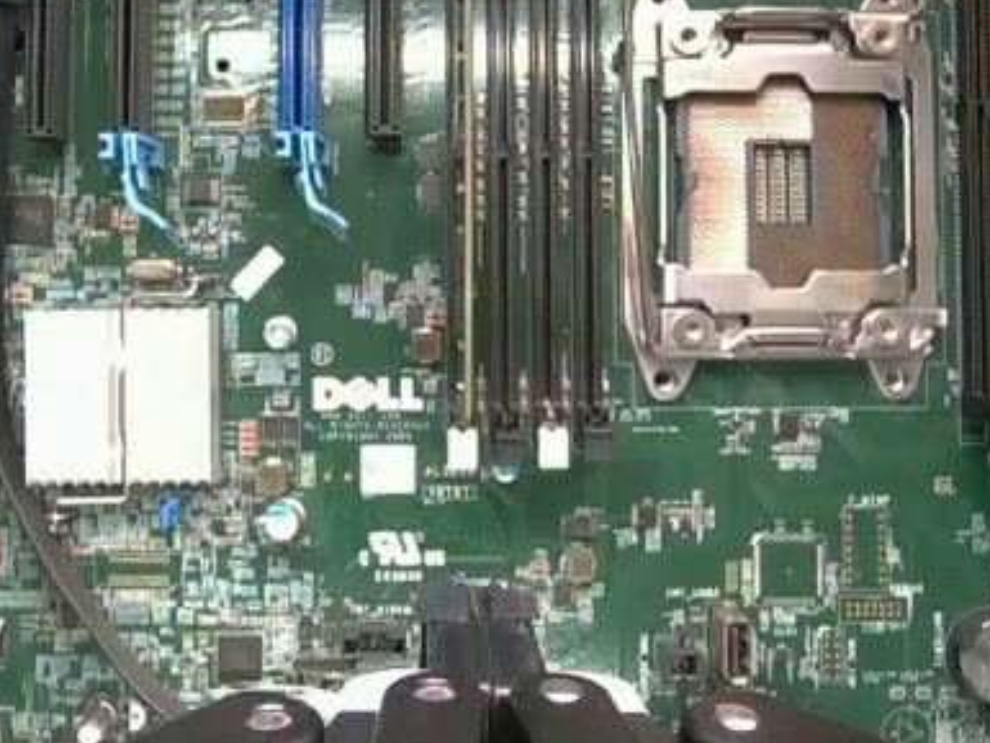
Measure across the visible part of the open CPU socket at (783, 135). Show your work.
Actual size ≈ 8.4 cm
Edge pixels: (783, 8), (783, 358)
Size in pixels = 358 - 8 = 350 px
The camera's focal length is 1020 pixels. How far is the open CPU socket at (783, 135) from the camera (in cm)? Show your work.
Distance from the camera = focal length × actual size / size in pixels = 1020 × 8.4 / 350 = 24.5 cm
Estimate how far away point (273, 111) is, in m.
0.25
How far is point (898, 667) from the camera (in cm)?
24.3
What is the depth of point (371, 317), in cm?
24.6
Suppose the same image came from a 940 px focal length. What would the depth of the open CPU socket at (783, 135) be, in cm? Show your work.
Distance from the camera = focal length × actual size / size in pixels = 940 × 8.4 / 350 = 22.6 cm
